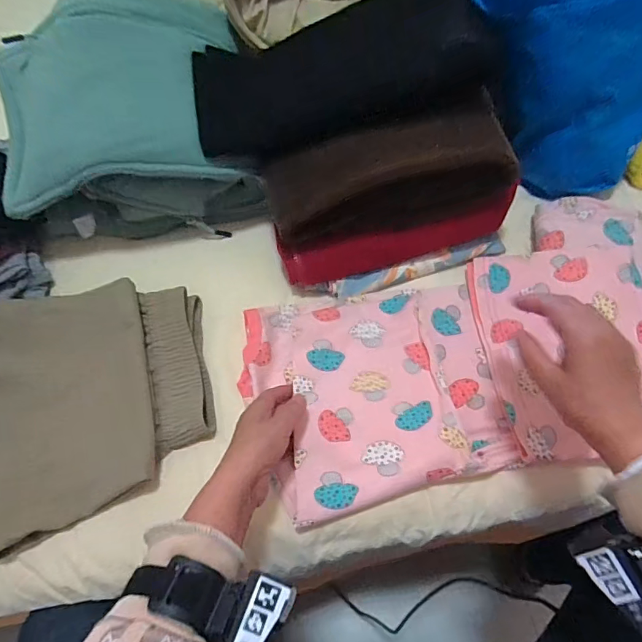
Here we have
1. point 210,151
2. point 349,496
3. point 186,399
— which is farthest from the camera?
point 210,151

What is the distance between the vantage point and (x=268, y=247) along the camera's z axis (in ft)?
1.918

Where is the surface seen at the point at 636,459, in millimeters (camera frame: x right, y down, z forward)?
(205, 90, 290)

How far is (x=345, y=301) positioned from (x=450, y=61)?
0.879ft

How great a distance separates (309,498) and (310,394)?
101mm

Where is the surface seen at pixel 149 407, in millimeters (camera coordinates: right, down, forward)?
(-169, 87, 471)

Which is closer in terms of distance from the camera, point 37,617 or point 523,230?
point 37,617

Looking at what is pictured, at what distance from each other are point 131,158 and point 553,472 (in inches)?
21.11

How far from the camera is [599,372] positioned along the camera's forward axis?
0.320 metres

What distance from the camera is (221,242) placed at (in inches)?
23.38

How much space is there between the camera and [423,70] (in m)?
0.501

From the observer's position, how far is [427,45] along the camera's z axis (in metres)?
0.494

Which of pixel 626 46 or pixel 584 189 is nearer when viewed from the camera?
pixel 626 46

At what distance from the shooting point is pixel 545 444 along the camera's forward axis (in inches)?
17.02

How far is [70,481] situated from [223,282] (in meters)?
0.259

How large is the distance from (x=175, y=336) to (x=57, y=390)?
127 millimetres

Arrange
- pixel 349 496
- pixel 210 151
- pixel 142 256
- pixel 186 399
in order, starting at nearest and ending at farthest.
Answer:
pixel 349 496
pixel 186 399
pixel 210 151
pixel 142 256

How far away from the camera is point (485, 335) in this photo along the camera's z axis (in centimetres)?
49.9

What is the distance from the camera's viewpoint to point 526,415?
44.9 cm

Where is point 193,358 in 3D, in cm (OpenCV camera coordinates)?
(-13.2, 4.0, 49.8)

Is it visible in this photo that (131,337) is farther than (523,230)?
No

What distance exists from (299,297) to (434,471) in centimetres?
25.1

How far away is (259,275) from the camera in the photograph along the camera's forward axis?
568 millimetres
